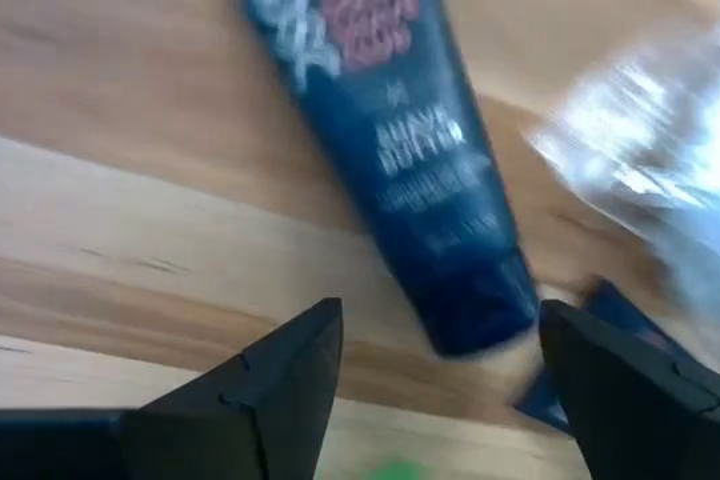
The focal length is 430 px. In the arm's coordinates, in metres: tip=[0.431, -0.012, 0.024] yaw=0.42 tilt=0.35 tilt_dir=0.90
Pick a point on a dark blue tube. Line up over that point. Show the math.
Dark blue tube: pixel (366, 54)
Spot straight below the gripper: (440, 318)
Gap right in the image ≈ -0.019 m
Gap up in the image ≈ 0.060 m
Image right, in the arm's axes = (cos(yaw), sin(yaw)) = (cos(0.42), sin(0.42)) = (0.913, 0.408)
Image up, in the arm's axes = (-sin(yaw), cos(yaw)) = (-0.408, 0.913)
Move = gap right × image right + gap up × image up = -0.019 × (0.913, 0.408) + 0.060 × (-0.408, 0.913) = (-0.042, 0.047) m
New position = tip + move = (0.431, -0.012) + (-0.042, 0.047) = (0.389, 0.035) m
Distance to move = √((-0.042)² + 0.047²) = 0.063 m
Lined up before the move (within 0.02 m)? 0.063 ≥ 0.02, so no
